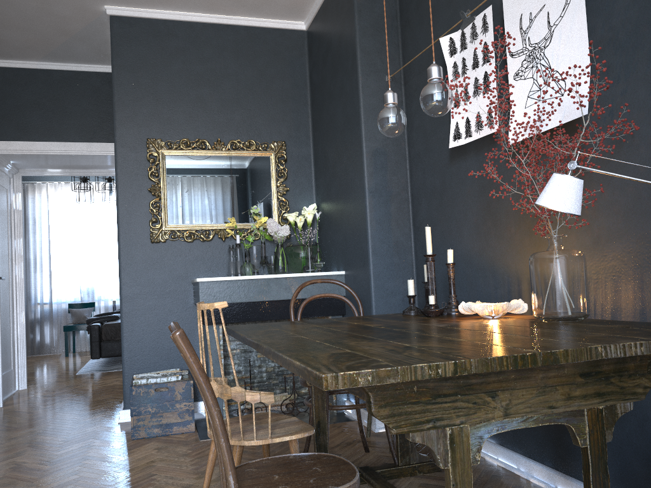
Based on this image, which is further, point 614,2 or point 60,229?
point 60,229

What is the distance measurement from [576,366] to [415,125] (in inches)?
89.5

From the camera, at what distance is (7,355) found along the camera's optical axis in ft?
17.5

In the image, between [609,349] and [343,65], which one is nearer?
[609,349]

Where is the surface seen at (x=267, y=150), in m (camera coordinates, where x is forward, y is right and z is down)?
(4.39, -0.45, -0.80)

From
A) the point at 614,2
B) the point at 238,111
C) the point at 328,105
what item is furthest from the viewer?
the point at 238,111

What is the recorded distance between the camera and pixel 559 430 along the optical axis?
2.29 meters

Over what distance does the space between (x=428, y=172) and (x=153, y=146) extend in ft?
6.81

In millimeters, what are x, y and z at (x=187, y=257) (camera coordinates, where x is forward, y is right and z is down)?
(4186, -1022, 30)

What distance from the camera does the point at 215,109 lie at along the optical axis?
432cm

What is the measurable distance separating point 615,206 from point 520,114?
21.9 inches

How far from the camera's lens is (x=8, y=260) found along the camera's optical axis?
551 centimetres

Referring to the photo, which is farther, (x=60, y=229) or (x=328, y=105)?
(x=60, y=229)

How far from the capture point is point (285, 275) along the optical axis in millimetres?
3758

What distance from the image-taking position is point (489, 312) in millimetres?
2064

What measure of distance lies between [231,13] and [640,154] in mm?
3384

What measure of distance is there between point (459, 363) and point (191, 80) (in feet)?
12.2

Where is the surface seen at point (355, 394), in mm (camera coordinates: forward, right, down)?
(1634, 86, 410)

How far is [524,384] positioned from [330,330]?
0.79 metres

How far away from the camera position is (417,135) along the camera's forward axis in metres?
3.41

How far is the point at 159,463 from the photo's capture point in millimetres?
2953

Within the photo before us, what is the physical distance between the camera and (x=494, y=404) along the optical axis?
4.42 ft

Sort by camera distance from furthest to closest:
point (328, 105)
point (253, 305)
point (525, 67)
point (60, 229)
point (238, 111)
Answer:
1. point (60, 229)
2. point (238, 111)
3. point (328, 105)
4. point (253, 305)
5. point (525, 67)
